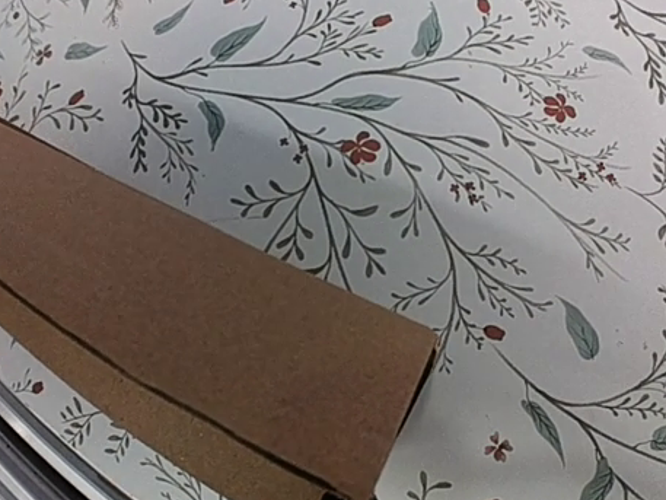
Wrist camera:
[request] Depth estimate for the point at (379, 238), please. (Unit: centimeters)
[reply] 19.7 cm
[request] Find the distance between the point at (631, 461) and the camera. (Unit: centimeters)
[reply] 16.1 cm
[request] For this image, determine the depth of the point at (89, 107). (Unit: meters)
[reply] 0.239 m
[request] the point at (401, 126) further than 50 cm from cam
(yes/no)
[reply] no
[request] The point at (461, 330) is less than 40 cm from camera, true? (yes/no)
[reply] yes
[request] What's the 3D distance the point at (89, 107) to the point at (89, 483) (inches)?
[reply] 7.6 in
